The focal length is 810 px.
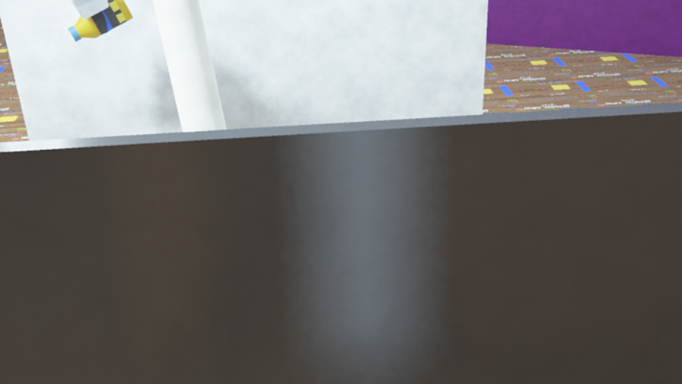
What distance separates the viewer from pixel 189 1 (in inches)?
47.55

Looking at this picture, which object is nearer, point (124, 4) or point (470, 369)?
point (470, 369)

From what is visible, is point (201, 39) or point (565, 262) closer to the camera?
point (565, 262)

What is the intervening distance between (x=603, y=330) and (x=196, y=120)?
703 millimetres

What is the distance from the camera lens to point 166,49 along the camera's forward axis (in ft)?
4.036

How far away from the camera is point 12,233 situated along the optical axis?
0.710 m

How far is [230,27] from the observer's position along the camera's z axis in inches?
69.54

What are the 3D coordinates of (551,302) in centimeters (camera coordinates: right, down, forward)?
(20.5, 10.8, 78.3)

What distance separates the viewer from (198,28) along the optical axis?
122.4 cm

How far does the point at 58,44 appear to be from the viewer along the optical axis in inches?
69.21

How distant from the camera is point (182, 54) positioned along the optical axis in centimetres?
121.9

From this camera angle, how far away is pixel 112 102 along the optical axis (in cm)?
182.7

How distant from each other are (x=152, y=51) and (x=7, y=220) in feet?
3.717

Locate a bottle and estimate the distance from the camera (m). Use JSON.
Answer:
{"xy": [112, 17], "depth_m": 1.575}

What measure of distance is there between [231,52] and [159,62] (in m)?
0.161

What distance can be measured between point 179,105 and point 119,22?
0.433 m

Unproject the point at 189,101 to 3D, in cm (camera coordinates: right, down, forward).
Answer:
(-23.2, -13.9, 123.8)
